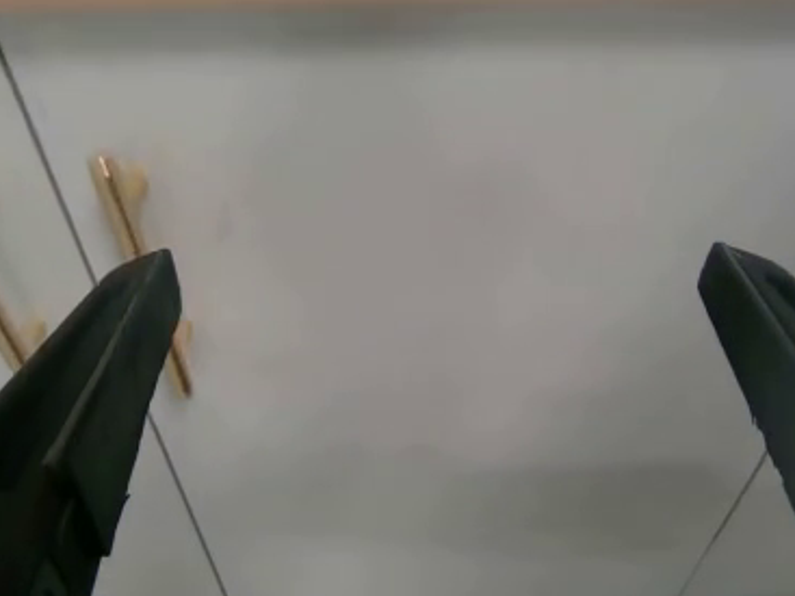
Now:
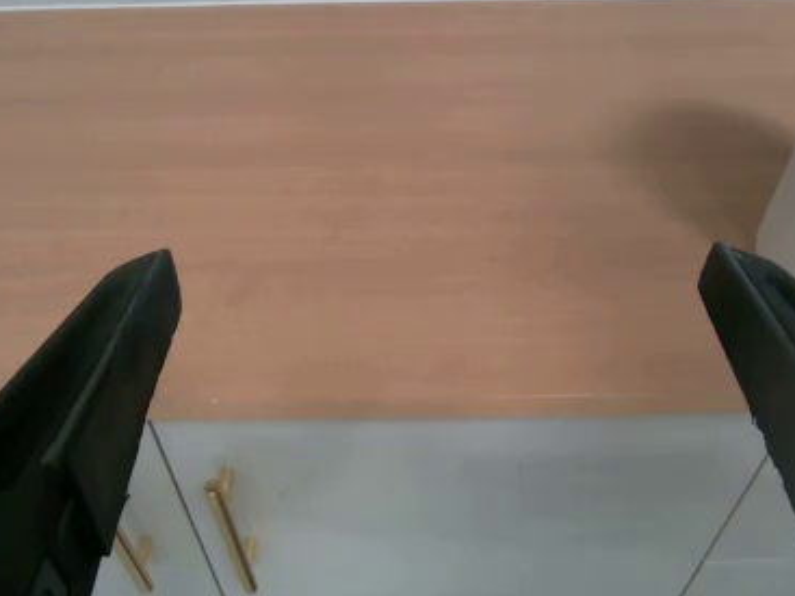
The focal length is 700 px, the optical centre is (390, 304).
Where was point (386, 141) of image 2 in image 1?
out of view
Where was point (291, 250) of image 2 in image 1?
out of view
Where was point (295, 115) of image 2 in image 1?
out of view
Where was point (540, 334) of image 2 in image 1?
out of view
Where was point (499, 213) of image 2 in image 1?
out of view
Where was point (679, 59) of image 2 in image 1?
out of view
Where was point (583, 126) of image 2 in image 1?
out of view
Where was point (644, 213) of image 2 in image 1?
out of view
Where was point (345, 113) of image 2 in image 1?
out of view
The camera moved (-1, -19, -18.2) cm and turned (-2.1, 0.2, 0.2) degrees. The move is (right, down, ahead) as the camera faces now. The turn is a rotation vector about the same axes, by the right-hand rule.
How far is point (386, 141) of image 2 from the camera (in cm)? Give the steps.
In image 1: out of view, so can't triangulate
Depth by eye ≈ 57.7 cm
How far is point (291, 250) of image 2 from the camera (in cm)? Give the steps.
In image 1: out of view, so can't triangulate
Depth by eye ≈ 48.1 cm
